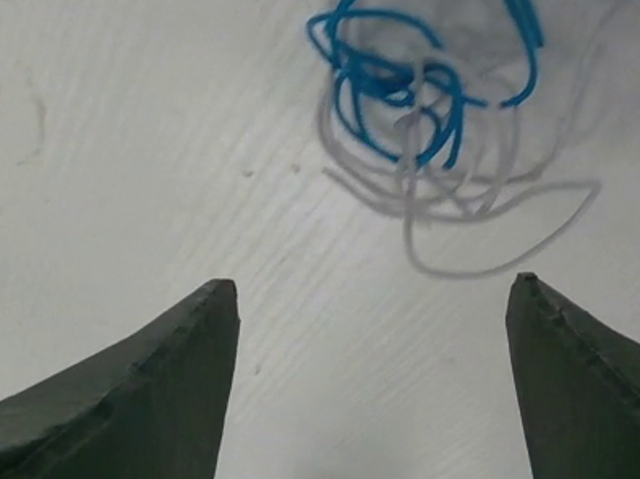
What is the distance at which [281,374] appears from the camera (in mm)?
286

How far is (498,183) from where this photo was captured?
19.0 cm

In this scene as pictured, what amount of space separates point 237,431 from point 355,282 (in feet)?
0.419

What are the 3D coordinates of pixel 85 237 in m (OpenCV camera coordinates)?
(-0.085, -0.001, 0.264)

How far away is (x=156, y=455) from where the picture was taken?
0.099 m

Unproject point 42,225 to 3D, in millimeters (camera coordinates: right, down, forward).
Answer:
(-102, -6, 268)

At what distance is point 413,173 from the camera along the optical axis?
0.197 metres

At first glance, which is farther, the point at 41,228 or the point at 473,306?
the point at 41,228

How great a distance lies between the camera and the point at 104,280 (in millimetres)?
279

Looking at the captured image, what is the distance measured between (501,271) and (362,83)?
74 millimetres

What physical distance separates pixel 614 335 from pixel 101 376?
0.075 m

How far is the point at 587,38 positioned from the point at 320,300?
0.130m

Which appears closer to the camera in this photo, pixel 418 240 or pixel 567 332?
pixel 567 332

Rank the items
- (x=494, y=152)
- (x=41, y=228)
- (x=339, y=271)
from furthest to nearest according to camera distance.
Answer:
(x=41, y=228), (x=339, y=271), (x=494, y=152)

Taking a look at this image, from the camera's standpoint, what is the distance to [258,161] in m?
0.212

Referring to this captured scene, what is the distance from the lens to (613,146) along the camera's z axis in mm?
171

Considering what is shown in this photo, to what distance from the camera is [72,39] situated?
0.667 feet
